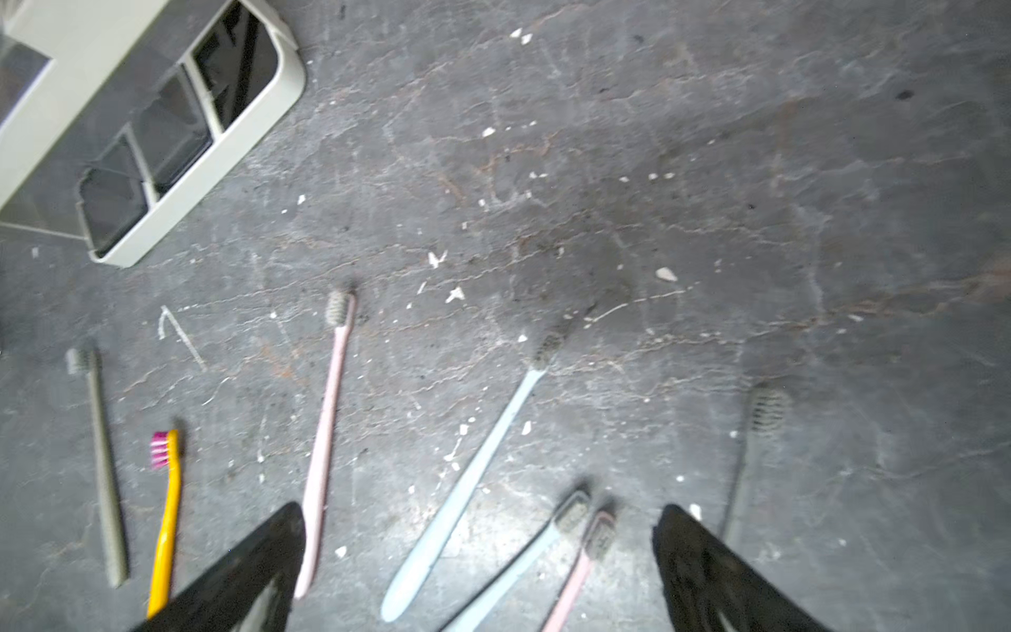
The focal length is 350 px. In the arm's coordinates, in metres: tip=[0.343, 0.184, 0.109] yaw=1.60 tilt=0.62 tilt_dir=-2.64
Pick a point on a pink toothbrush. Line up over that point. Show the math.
Pink toothbrush: at (342, 299)
Spot straight below the gripper: (545, 435)
Offset right in the picture ≈ -0.123 m
Offset up in the picture ≈ 0.070 m
Picture right, in the arm's axes = (cos(yaw), sin(yaw)) = (cos(1.60), sin(1.60)) = (-0.029, 1.000)
Picture up, in the arm's axes = (-sin(yaw), cos(yaw)) = (-1.000, -0.029)
Move = offset right × picture right + offset up × picture up = -0.123 × (-0.029, 1.000) + 0.070 × (-1.000, -0.029) = (-0.066, -0.125) m
New position = tip + move = (0.343, 0.184) + (-0.066, -0.125) = (0.277, 0.059) m
Length of the move = √((-0.066)² + (-0.125)²) = 0.141 m
Lined up before moving (within 0.02 m)? 0.141 ≥ 0.02, so no
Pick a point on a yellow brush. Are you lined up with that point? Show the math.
Yellow brush: at (166, 440)
Spot straight below the gripper: (545, 435)
Offset right in the picture ≈ -0.278 m
Offset up in the picture ≈ -0.023 m
Picture right, in the arm's axes = (cos(yaw), sin(yaw)) = (cos(1.60), sin(1.60)) = (-0.029, 1.000)
Picture up, in the arm's axes = (-sin(yaw), cos(yaw)) = (-1.000, -0.029)
Move = offset right × picture right + offset up × picture up = -0.278 × (-0.029, 1.000) + (-0.023) × (-1.000, -0.029) = (0.031, -0.277) m
New position = tip + move = (0.343, 0.184) + (0.031, -0.277) = (0.374, -0.093) m
Length of the move = √(0.031² + (-0.277)²) = 0.279 m
Lined up (within 0.02 m)? 0.279 ≥ 0.02, so no
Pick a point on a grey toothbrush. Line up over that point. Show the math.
Grey toothbrush: at (82, 361)
Spot straight below the gripper: (545, 435)
Offset right in the picture ≈ -0.394 m
Offset up in the picture ≈ 0.029 m
Picture right, in the arm's axes = (cos(yaw), sin(yaw)) = (cos(1.60), sin(1.60)) = (-0.029, 1.000)
Picture up, in the arm's axes = (-sin(yaw), cos(yaw)) = (-1.000, -0.029)
Move = offset right × picture right + offset up × picture up = -0.394 × (-0.029, 1.000) + 0.029 × (-1.000, -0.029) = (-0.018, -0.395) m
New position = tip + move = (0.343, 0.184) + (-0.018, -0.395) = (0.325, -0.211) m
Length of the move = √((-0.018)² + (-0.395)²) = 0.395 m
Lined up before moving (within 0.02 m)? 0.395 ≥ 0.02, so no
